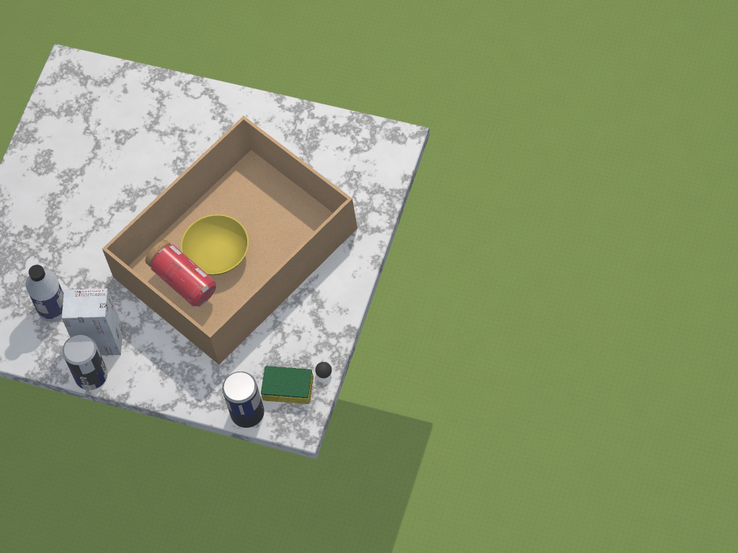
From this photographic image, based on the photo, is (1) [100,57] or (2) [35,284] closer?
(2) [35,284]

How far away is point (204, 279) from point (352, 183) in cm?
38.8

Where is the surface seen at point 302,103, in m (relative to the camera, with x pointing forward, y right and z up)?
(4.489, -0.139, 0.361)

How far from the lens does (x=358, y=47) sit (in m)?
5.548

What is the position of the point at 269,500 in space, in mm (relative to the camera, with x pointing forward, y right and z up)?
(4977, -229, -516)

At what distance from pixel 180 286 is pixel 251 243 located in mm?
200

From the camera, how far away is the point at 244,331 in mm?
4217

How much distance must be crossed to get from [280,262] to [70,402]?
1.035 meters

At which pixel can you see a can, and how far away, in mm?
(243, 399), 4044 mm

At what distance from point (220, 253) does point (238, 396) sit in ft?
1.289

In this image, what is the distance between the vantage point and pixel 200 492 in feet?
16.405

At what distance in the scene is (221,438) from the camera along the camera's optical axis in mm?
5060

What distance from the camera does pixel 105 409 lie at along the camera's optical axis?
512.0 centimetres

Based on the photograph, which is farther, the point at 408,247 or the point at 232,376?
the point at 408,247

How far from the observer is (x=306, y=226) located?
171.10 inches

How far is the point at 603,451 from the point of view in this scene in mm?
4967

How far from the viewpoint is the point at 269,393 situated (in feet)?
13.594
